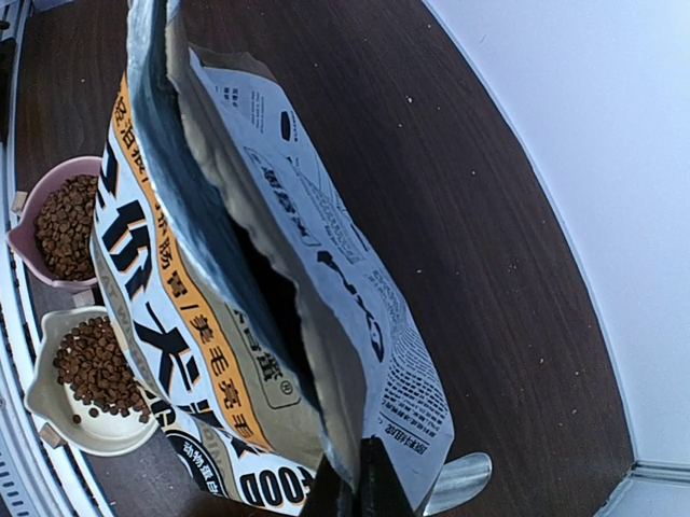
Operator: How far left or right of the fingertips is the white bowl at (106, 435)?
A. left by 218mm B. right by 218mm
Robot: A
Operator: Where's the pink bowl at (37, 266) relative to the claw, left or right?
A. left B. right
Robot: A
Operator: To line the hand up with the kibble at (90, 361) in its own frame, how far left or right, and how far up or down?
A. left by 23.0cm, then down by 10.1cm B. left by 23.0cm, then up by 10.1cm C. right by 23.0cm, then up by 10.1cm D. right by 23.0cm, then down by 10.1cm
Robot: A
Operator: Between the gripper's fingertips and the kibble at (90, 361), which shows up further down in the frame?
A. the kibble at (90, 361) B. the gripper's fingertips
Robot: B
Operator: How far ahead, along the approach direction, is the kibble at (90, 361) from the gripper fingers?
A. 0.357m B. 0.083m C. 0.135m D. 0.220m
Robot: C
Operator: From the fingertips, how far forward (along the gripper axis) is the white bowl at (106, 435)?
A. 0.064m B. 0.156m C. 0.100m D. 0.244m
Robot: C
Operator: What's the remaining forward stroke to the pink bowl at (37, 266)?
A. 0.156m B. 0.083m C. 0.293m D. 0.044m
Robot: A
